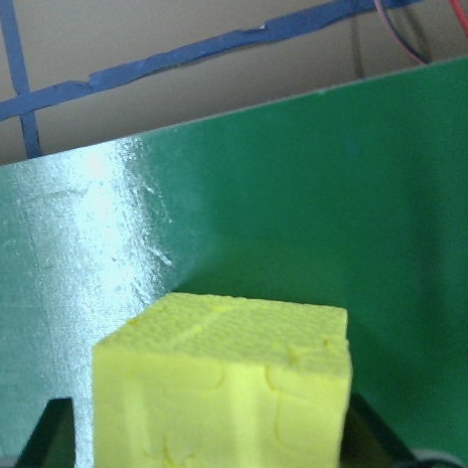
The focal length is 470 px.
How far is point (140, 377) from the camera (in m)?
0.116
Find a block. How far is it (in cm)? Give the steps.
Position in the image: (230, 397)
Opposite edges: (92, 387), (350, 387)
Apparent span = 350 - 92 = 258 px
True span ~ 6.3 cm
Depth = focal length * true span / apparent span = 470 * 6.3 / 258 = 11.5 cm
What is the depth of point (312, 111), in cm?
13.8
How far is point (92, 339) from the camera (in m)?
0.177
